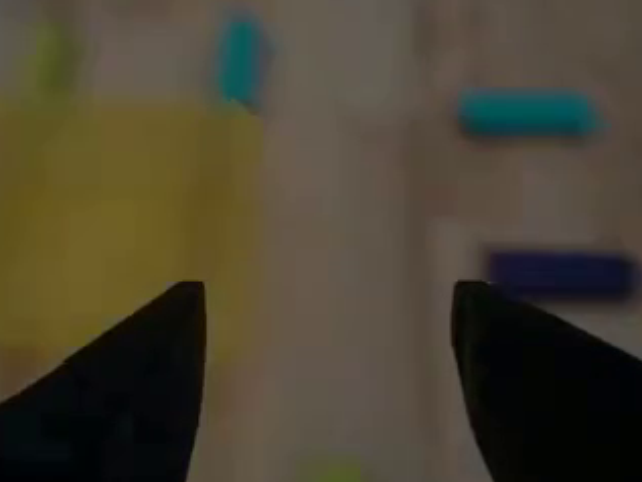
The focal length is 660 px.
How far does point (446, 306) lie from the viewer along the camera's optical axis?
0.353 m

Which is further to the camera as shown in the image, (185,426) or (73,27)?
(73,27)

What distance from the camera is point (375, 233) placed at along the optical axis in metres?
0.374

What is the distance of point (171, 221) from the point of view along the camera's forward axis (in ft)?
1.227

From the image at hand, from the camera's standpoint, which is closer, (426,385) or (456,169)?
(426,385)

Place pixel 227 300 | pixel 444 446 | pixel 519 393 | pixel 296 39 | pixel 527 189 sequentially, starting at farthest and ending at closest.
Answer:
pixel 296 39 → pixel 527 189 → pixel 227 300 → pixel 444 446 → pixel 519 393

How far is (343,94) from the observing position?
1.394 ft

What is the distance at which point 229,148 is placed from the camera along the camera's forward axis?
1.135 ft

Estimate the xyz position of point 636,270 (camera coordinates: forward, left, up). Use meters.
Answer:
(0.351, -0.162, -0.015)

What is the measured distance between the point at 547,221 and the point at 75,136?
270 millimetres

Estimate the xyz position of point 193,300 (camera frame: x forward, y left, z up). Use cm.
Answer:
(9.7, 1.9, -0.9)

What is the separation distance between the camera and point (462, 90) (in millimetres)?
427

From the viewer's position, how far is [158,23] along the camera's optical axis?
45.8 centimetres

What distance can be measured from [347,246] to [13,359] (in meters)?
0.189

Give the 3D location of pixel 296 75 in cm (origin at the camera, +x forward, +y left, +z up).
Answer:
(43.2, 1.7, 11.0)

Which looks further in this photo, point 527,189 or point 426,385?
point 527,189

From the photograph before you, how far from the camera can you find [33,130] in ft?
1.174

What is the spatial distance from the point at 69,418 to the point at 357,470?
26.7 cm

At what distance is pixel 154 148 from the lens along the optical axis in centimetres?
36.1

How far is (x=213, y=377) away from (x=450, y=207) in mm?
164

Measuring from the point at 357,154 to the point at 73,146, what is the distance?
168mm

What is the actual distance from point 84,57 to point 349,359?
280mm

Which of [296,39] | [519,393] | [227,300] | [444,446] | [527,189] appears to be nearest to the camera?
[519,393]
